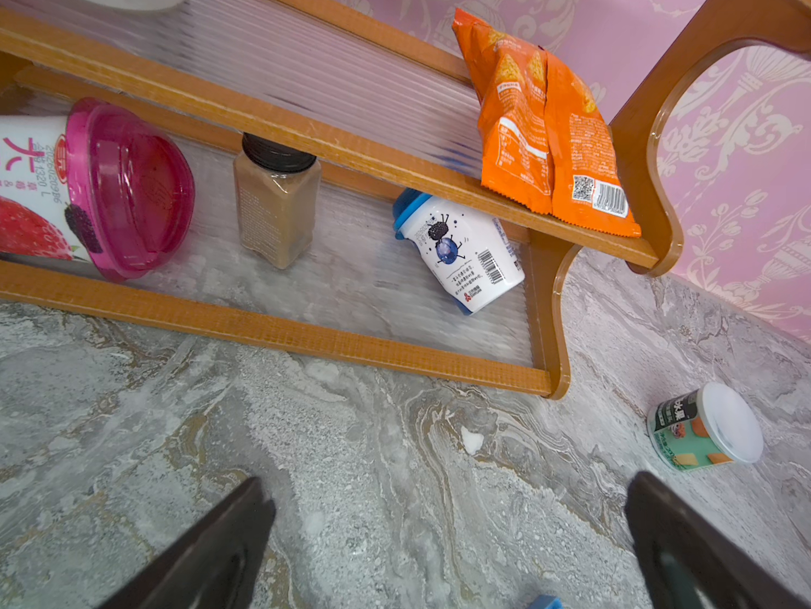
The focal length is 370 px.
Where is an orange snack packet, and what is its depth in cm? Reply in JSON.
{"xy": [503, 60], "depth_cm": 22.2}
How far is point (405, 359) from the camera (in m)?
0.29
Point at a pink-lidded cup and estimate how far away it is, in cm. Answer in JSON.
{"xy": [76, 185], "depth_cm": 19.2}
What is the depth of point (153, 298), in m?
0.24
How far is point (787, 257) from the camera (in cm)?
54.7
